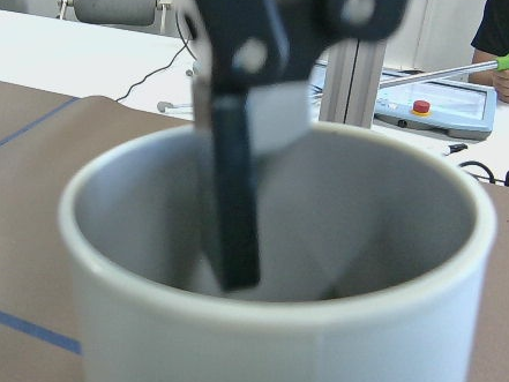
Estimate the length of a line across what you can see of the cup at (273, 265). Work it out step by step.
Actual size ~ 7.2 cm
Endpoints: (72, 265), (485, 265)
Size in pixels = 485 - 72 = 413 px
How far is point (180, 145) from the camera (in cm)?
14.3
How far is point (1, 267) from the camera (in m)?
0.466
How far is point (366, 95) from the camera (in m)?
0.614
